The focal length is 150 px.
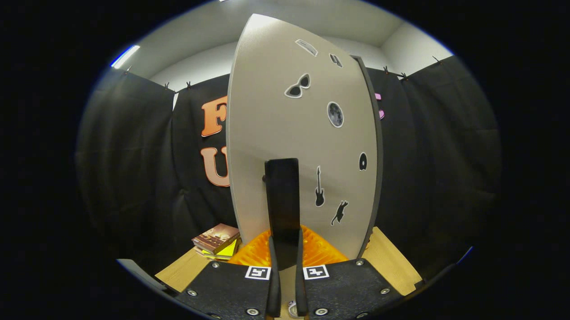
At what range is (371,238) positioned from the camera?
61.3 cm

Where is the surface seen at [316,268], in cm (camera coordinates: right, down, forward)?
(1.9, 7.5, 6.5)

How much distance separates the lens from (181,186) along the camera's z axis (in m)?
0.887

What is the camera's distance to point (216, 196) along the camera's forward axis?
90.4cm

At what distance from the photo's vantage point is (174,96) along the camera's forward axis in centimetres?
94.4

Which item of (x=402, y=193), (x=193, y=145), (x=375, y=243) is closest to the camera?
(x=375, y=243)

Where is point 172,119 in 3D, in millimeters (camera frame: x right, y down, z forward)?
(-932, -399, 920)

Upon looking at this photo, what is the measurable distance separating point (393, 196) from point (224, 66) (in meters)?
1.734

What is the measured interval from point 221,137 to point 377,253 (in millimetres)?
1181

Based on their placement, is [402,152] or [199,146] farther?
[199,146]

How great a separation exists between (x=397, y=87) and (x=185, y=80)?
184.9 cm

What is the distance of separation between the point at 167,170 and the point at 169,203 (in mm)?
271

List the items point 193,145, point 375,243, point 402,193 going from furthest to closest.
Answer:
point 193,145 > point 402,193 > point 375,243

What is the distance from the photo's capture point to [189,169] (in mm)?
920

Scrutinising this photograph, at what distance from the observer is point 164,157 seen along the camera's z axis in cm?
82.8

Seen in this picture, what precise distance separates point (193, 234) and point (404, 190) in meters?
1.572

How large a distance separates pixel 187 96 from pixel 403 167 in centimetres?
177.4

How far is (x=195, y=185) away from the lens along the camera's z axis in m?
0.922

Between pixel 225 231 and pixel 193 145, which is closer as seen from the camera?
pixel 225 231

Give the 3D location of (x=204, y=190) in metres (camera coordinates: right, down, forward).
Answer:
(-0.575, 0.242, 0.918)

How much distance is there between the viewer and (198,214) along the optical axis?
89.6cm

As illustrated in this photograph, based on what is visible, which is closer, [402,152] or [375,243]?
[375,243]

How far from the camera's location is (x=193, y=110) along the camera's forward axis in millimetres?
933
